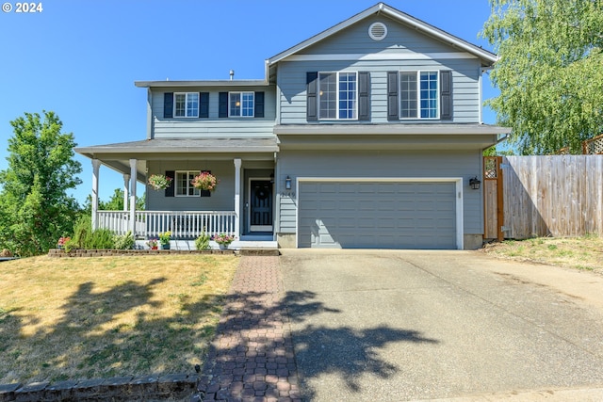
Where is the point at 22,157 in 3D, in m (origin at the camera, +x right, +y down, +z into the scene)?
(-17.06, -2.65, 17.70)

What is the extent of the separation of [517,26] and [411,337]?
1834 centimetres

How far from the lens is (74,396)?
2396 millimetres

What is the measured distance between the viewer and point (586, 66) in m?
12.7

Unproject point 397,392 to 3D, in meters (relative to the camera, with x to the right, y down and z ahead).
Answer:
(0.77, 1.53, 2.32)

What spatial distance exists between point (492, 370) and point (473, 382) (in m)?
0.32

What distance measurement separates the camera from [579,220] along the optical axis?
29.0ft

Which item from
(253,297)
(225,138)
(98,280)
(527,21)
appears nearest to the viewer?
(253,297)

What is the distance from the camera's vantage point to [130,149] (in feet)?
29.5

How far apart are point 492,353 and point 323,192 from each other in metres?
6.77

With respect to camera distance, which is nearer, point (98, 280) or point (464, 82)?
point (98, 280)

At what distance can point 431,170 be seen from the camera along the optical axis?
9109 mm

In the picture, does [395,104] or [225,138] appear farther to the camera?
[225,138]

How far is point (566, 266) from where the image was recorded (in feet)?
21.0

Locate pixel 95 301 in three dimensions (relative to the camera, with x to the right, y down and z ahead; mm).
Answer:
(-3027, 1483, 4262)

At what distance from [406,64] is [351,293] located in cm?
802

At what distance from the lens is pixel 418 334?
3270mm

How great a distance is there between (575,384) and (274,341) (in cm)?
265

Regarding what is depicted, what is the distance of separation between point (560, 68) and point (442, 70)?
902cm

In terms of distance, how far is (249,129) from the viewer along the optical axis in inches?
440

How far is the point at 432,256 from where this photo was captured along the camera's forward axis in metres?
7.82

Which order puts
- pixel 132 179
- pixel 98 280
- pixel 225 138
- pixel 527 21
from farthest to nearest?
1. pixel 527 21
2. pixel 225 138
3. pixel 132 179
4. pixel 98 280

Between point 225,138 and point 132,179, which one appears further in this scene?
point 225,138
